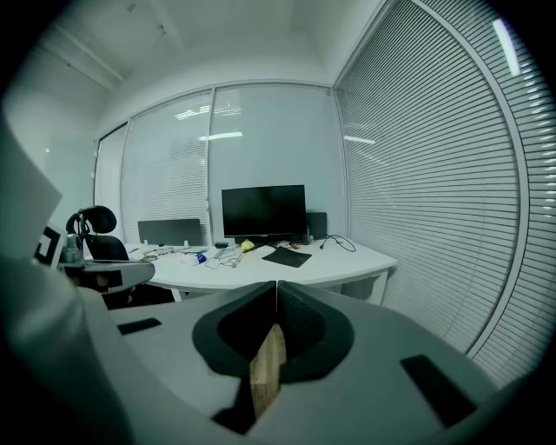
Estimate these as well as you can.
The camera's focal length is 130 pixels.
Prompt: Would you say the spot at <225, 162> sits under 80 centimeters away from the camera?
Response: No.

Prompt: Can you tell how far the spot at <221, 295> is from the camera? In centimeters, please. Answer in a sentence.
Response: From the lens, the spot at <221, 295> is about 7.1 centimeters away.

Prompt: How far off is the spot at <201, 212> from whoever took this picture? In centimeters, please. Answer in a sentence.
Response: The spot at <201, 212> sits 106.0 centimeters from the camera.

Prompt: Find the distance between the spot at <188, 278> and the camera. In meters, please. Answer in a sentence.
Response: The range from the camera to the spot at <188, 278> is 0.528 meters.

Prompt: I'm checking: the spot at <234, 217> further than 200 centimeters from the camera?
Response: No.

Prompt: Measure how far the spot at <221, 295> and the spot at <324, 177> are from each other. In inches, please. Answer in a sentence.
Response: Between the spot at <221, 295> and the spot at <324, 177>, the distance is 48.7 inches.

